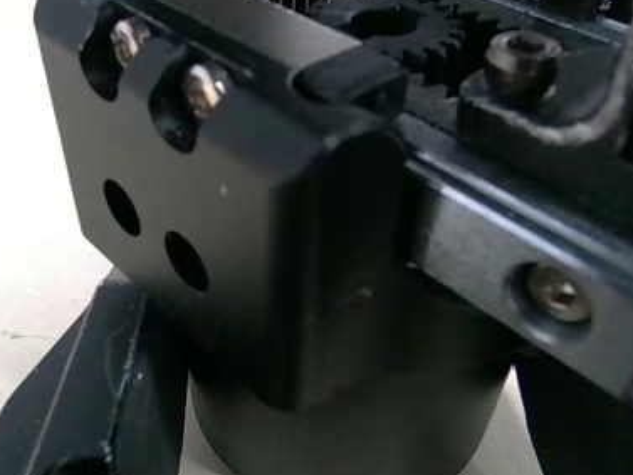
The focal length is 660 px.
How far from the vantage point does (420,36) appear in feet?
0.208

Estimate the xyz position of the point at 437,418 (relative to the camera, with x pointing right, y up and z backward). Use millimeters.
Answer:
(14, -21, -78)

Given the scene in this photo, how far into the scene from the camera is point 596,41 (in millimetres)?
65

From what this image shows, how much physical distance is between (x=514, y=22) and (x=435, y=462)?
2.10 inches

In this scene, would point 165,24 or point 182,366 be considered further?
point 182,366

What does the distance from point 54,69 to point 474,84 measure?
0.041 m

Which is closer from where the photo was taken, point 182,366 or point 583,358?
point 583,358

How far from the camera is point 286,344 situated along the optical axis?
57 millimetres

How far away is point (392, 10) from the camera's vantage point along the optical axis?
6.8 cm

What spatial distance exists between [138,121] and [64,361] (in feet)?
0.084

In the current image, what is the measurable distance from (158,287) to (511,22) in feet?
0.146

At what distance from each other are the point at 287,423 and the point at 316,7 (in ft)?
0.151

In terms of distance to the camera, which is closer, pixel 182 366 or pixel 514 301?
pixel 514 301

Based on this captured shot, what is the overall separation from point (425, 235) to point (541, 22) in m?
0.028

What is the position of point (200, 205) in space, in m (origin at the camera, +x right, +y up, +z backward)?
(-0.010, 0.003, -0.056)

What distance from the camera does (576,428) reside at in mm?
75

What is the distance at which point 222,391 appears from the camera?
0.260ft

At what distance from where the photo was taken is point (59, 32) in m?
0.061

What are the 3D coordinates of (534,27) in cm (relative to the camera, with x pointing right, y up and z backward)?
(2.2, 2.1, -6.6)

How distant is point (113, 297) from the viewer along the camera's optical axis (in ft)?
0.234

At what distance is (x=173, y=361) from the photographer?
0.076m
